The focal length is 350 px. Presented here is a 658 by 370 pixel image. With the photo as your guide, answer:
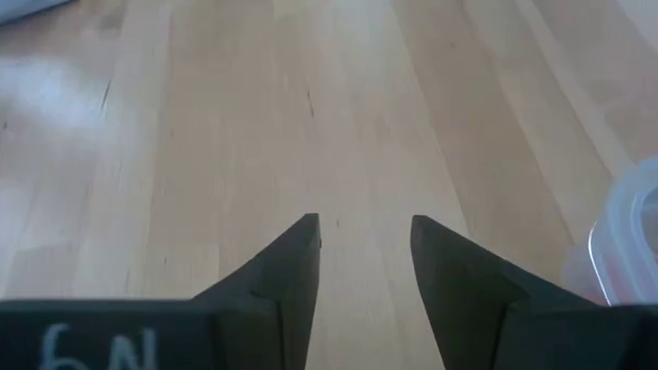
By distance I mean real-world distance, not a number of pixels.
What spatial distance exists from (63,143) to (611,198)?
1.060 feet

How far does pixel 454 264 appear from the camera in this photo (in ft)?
0.251

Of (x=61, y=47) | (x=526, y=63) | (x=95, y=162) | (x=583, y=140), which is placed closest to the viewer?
(x=583, y=140)

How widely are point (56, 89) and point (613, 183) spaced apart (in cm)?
39.8

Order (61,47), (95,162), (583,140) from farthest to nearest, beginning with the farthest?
(61,47), (95,162), (583,140)

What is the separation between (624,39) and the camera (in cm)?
21.4

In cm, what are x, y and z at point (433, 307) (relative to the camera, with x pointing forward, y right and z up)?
(9.0, 2.7, -3.2)

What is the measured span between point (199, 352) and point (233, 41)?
278mm

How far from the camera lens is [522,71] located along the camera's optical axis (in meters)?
0.217

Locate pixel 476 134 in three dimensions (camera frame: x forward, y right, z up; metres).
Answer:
(0.203, 0.087, 0.030)

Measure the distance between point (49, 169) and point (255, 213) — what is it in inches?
6.52

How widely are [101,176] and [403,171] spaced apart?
20.3cm

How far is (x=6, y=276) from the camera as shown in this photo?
21.5cm

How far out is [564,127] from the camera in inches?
7.70

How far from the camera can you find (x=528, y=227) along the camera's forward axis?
175mm

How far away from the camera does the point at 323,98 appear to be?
0.234 metres

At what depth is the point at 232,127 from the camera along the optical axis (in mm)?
237

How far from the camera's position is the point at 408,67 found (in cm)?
23.4

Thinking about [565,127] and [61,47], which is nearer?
[565,127]

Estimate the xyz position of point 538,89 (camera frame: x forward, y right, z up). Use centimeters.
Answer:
(20.9, 12.8, 5.9)

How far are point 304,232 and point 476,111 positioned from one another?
162 millimetres

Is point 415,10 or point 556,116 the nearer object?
point 556,116

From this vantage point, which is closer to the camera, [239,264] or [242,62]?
[239,264]
